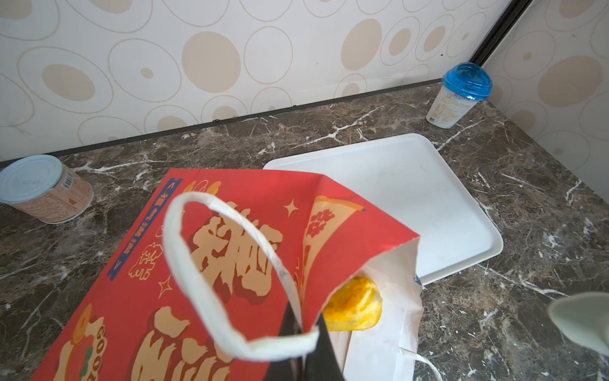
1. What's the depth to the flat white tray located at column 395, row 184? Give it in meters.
0.419 m.
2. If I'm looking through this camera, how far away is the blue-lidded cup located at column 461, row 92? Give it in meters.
0.441 m.
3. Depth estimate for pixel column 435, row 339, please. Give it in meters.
0.296 m.
